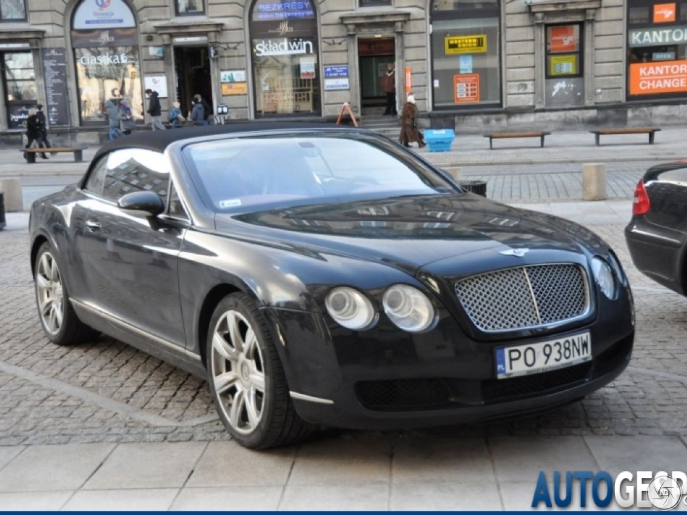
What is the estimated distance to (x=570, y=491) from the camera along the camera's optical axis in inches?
153

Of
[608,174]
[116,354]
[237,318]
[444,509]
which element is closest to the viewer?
[444,509]

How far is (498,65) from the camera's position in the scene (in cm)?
3141

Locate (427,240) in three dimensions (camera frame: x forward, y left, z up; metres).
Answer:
(4.33, -0.39, 0.08)

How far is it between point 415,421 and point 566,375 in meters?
0.77

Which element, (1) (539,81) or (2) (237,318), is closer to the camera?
(2) (237,318)

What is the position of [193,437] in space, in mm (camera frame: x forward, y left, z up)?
(4742, 754, -905)

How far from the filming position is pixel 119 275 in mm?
5577

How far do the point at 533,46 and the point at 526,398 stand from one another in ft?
92.9

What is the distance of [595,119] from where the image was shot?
31038 mm

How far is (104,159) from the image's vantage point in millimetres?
6485

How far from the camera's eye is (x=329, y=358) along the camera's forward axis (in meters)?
3.97

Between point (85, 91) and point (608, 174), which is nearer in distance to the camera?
point (608, 174)

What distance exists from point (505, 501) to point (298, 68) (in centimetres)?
2932

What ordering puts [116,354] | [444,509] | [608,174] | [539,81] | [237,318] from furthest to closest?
[539,81], [608,174], [116,354], [237,318], [444,509]

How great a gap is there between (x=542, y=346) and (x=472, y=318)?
359mm

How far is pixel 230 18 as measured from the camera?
104ft

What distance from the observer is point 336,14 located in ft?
103

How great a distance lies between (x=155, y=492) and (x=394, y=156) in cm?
272

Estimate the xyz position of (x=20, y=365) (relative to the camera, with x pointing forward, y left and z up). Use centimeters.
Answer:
(635, 218, -72)

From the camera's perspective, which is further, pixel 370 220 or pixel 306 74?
pixel 306 74

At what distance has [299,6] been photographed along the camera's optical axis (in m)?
31.7

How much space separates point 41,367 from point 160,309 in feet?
5.18
